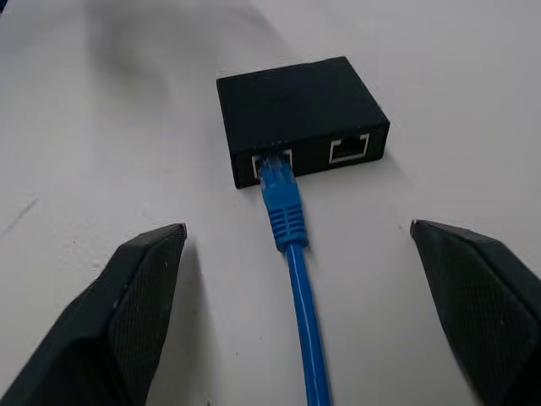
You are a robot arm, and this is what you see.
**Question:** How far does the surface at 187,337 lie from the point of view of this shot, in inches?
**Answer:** Roughly 4 inches.

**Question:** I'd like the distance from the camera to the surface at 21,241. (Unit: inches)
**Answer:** It's 4 inches away.

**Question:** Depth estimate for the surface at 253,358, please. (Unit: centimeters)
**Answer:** Close to 9 centimeters.

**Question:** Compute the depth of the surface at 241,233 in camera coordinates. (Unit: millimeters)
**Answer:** I'd estimate 109 millimeters.

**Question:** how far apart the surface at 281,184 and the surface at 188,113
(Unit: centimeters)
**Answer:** approx 7 centimeters

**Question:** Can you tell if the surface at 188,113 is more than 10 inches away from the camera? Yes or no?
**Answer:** no

